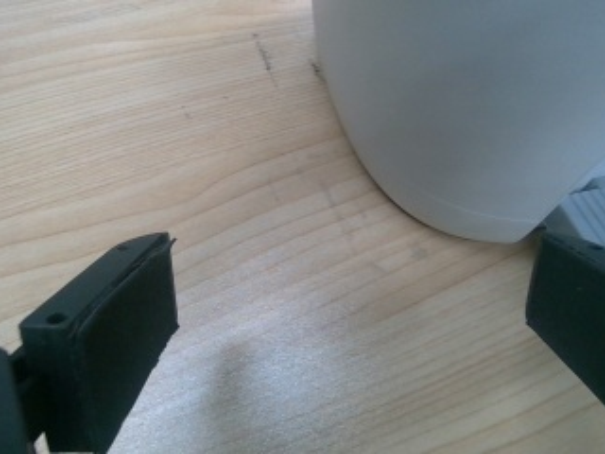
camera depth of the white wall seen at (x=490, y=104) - 9.6 centimetres
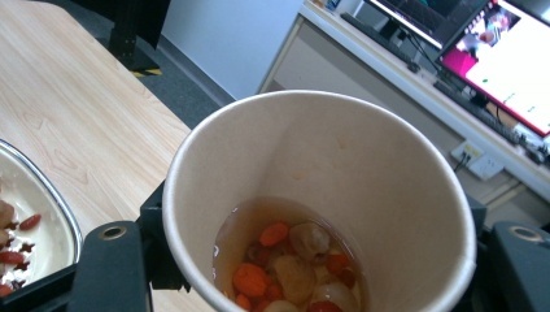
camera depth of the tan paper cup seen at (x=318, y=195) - 12.2 centimetres
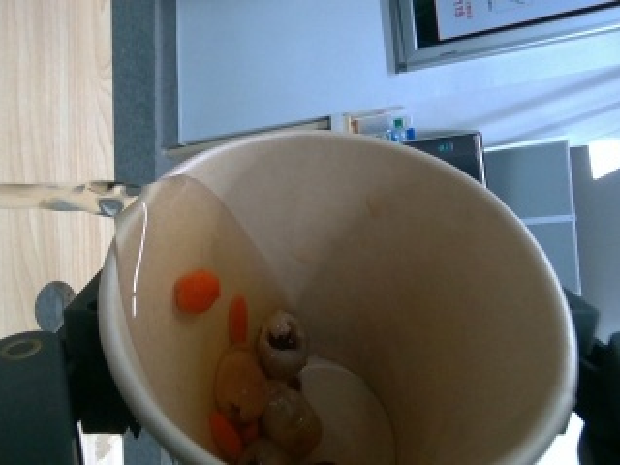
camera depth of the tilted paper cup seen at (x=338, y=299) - 13.1 centimetres
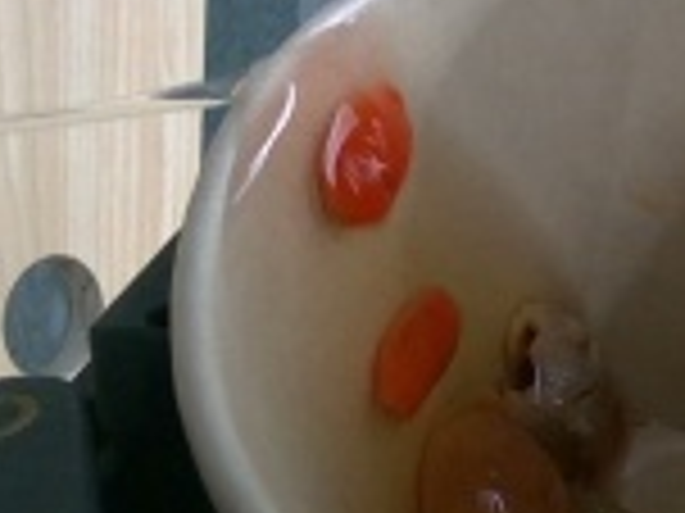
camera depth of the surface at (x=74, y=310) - 44.2 centimetres
